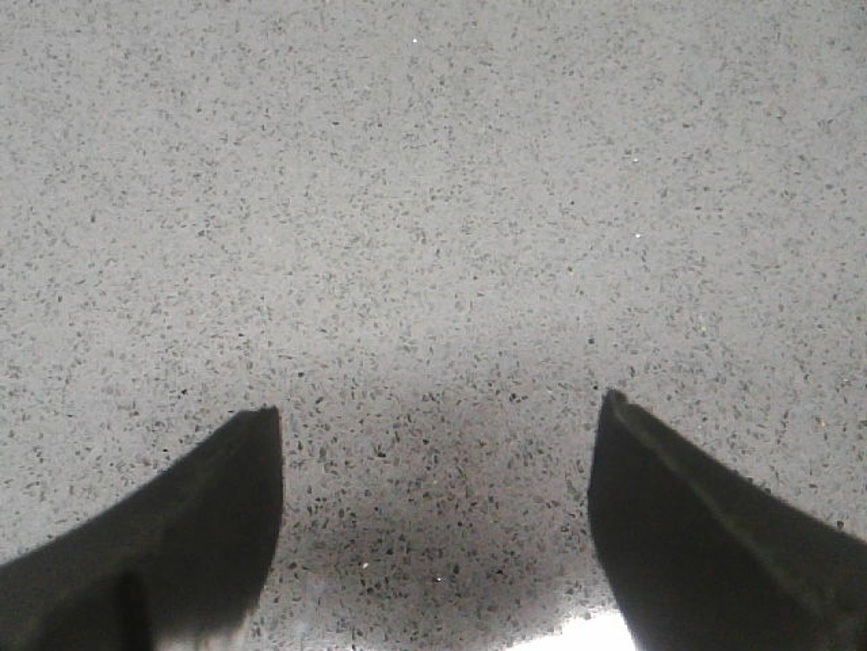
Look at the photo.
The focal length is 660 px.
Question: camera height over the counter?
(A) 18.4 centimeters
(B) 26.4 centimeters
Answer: (B) 26.4 centimeters

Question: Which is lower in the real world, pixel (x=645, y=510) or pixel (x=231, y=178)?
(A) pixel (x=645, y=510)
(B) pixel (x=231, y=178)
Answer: (B) pixel (x=231, y=178)

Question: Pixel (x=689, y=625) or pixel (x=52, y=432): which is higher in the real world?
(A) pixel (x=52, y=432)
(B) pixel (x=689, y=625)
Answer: (B) pixel (x=689, y=625)

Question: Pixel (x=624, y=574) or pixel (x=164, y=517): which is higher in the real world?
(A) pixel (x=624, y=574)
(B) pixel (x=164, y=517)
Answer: (B) pixel (x=164, y=517)

